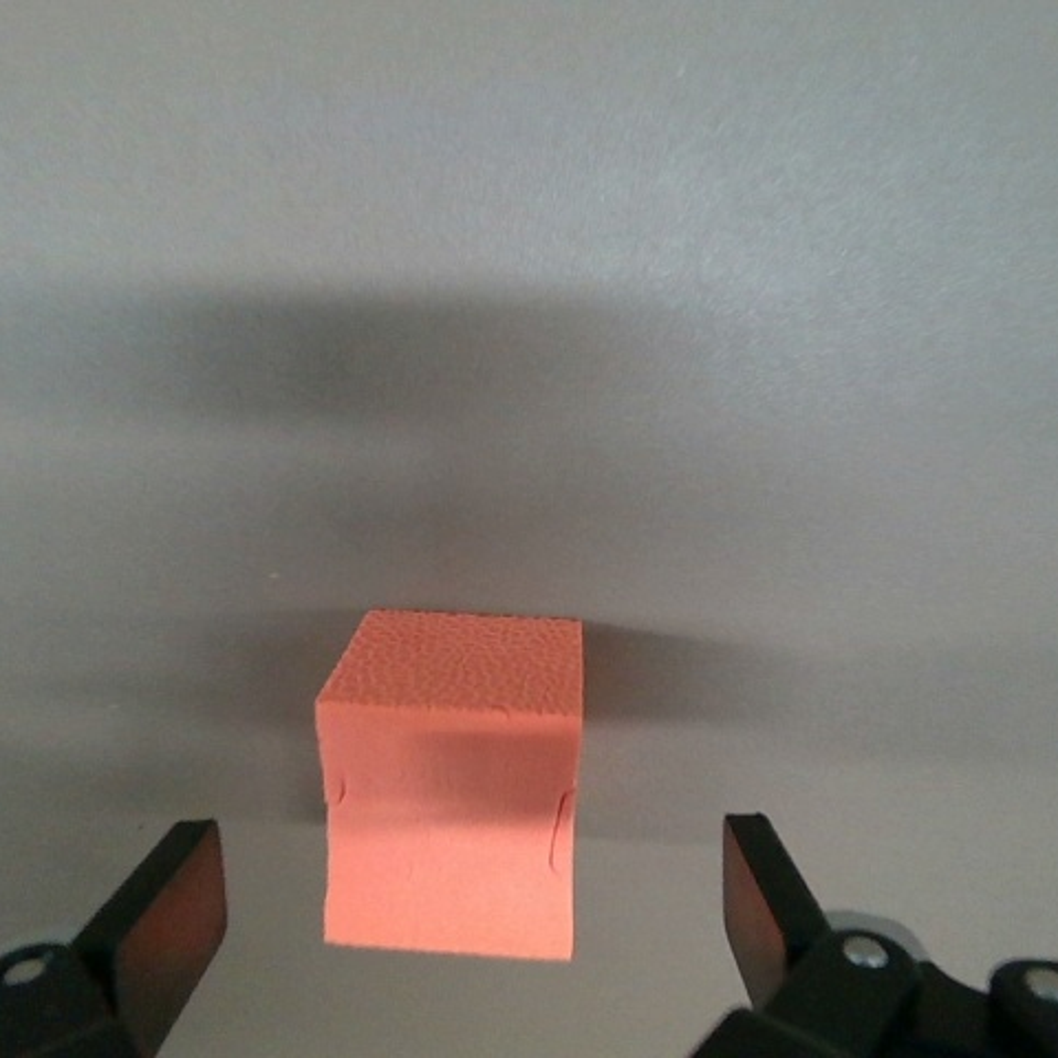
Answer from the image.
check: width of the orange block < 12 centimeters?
yes
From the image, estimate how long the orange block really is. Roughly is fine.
around 9 centimeters
